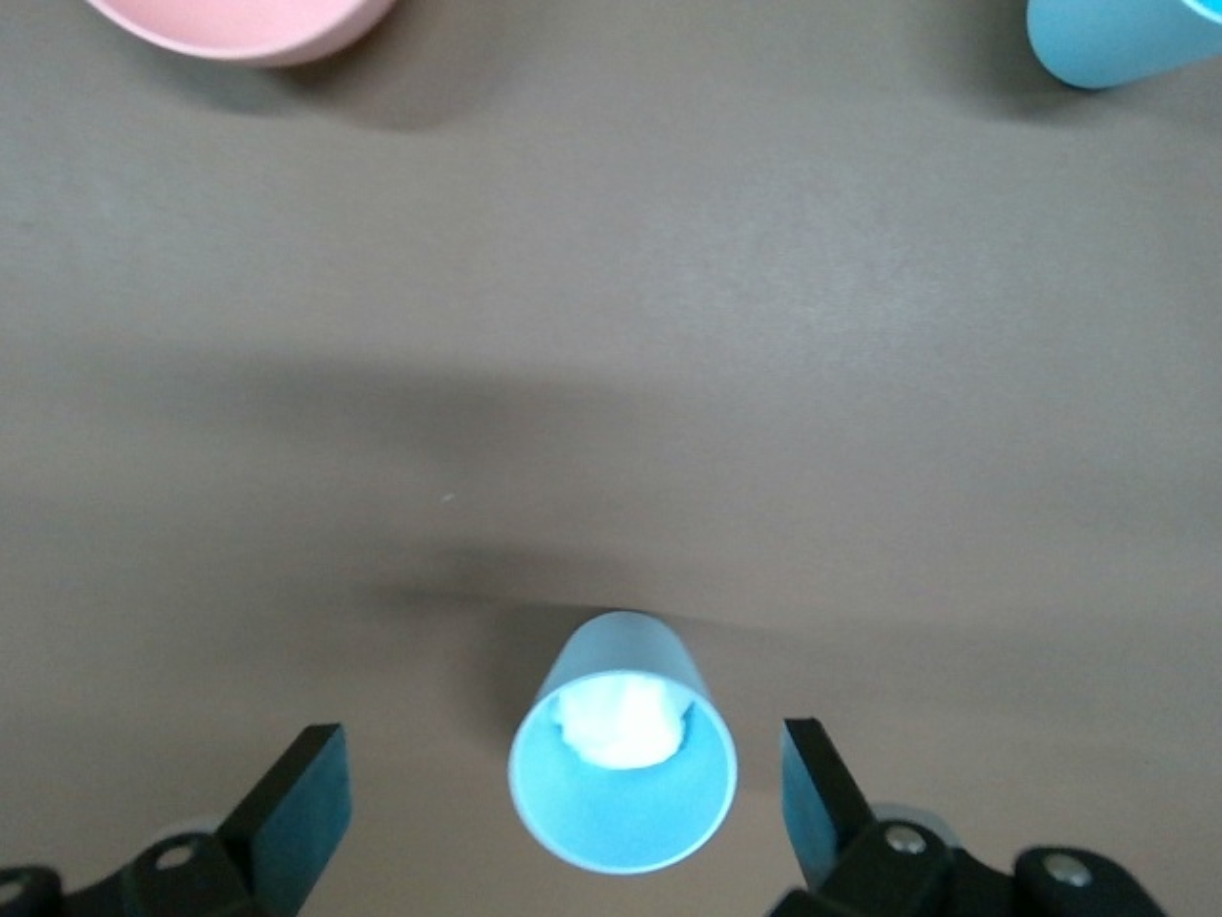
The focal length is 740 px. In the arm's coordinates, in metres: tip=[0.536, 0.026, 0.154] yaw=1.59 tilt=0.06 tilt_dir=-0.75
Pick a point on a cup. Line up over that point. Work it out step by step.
Cup: at (608, 820)
Spot straight below the gripper: (601, 545)
Offset right in the picture ≈ 0.004 m
Offset up in the picture ≈ -0.094 m
Picture right, in the arm's axes = (cos(yaw), sin(yaw)) = (cos(1.59), sin(1.59)) = (-0.019, 1.000)
Picture up, in the arm's axes = (-sin(yaw), cos(yaw)) = (-1.000, -0.019)
Move = offset right × picture right + offset up × picture up = 0.004 × (-0.019, 1.000) + (-0.094) × (-1.000, -0.019) = (0.094, 0.006) m
Goal = tip + move = (0.536, 0.026) + (0.094, 0.006) = (0.630, 0.032) m
Distance to move = √(0.094² + 0.006²) = 0.094 m
Lined up before moving (within 0.02 m)? 0.094 ≥ 0.02, so no
